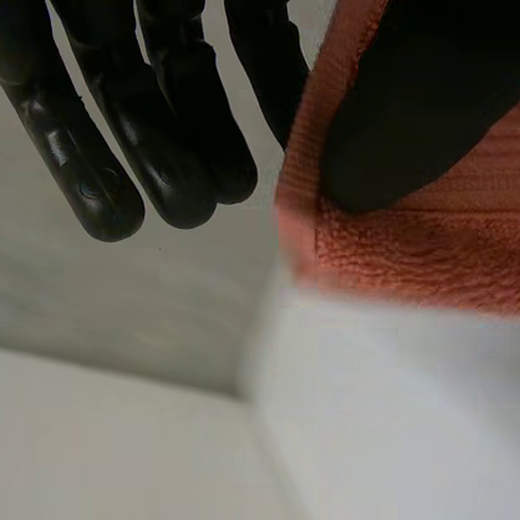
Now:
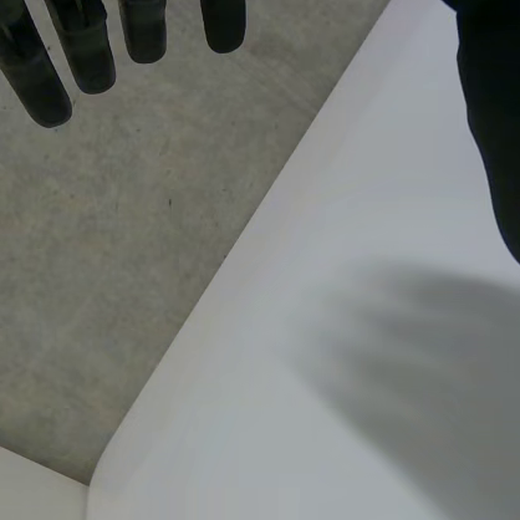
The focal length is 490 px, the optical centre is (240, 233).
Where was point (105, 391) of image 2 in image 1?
[242, 315]
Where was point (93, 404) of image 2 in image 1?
[235, 330]
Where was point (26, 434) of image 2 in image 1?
[181, 369]
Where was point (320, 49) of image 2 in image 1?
out of view
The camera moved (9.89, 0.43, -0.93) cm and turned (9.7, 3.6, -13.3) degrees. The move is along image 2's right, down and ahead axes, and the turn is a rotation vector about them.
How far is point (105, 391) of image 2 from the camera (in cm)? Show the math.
Same point in image 1: (242, 315)
Lens distortion: small
Corrected for the turn = (242, 315) rotated by (-9.7, -3.6, 13.3) degrees = (181, 398)
Disparity in x = 181 - 105 = 76 px
Pixels from centre = 181 - 240 = -59 px
Depth = (focal length * move right - pixels from centre * move ahead) / disparity = (490 * 9.89 - (-59) * (-0.93)) / 76 = (4846.1 - 54.87) / 76 = 4791.23 / 76 = 63.0 cm
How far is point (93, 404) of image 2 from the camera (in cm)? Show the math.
Same point in image 1: (235, 330)
Lens distortion: small
Corrected for the turn = (235, 330) rotated by (-9.7, -3.6, 13.3) degrees = (170, 412)
Disparity in x = 170 - 93 = 77 px
Pixels from centre = 170 - 240 = -70 px
Depth = (focal length * move right - pixels from centre * move ahead) / disparity = (490 * 9.89 - (-70) * (-0.93)) / 77 = (4846.1 - 65.1) / 77 = 4781 / 77 = 62.1 cm
